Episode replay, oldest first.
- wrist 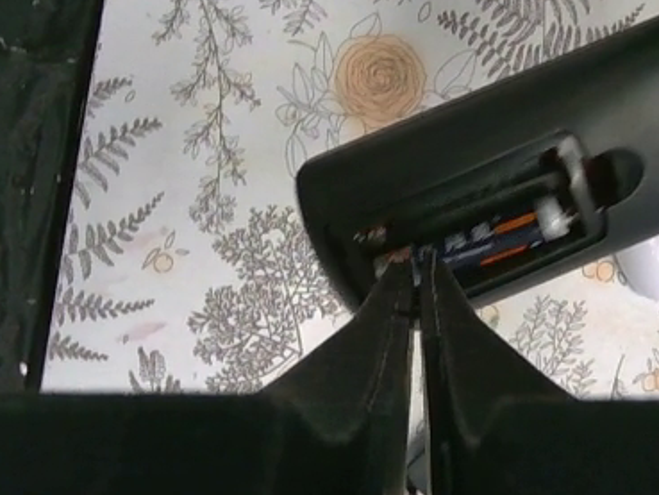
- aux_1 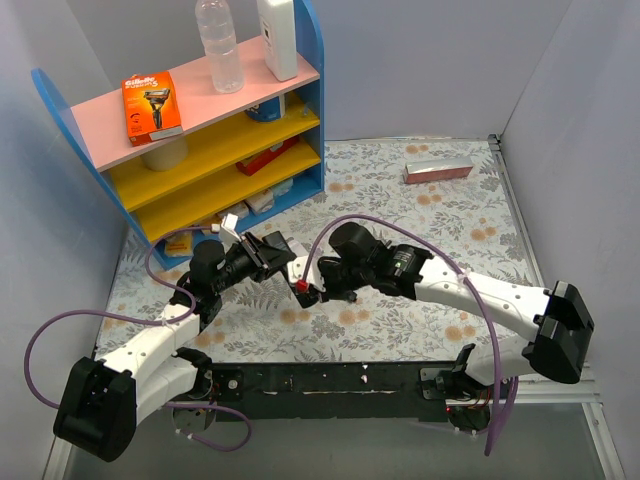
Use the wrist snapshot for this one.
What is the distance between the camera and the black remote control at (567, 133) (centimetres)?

13.2 cm

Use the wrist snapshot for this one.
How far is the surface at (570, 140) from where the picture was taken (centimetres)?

13.2 cm

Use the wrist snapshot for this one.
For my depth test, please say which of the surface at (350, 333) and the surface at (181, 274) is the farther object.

The surface at (181, 274)

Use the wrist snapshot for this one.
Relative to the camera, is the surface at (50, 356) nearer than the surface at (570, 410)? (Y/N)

N

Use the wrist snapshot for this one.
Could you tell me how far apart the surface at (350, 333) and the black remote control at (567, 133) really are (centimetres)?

6.3 cm

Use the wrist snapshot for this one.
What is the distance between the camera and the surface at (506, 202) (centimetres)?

13.8 cm

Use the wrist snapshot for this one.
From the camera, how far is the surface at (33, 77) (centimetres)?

28.6 cm

